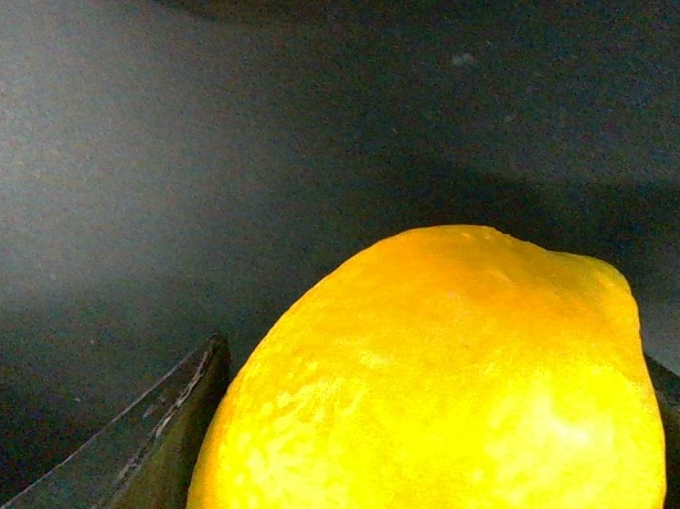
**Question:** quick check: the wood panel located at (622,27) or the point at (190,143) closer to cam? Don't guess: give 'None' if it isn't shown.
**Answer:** None

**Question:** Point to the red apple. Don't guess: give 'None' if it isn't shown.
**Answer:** None

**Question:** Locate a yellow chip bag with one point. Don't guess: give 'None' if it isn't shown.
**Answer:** None

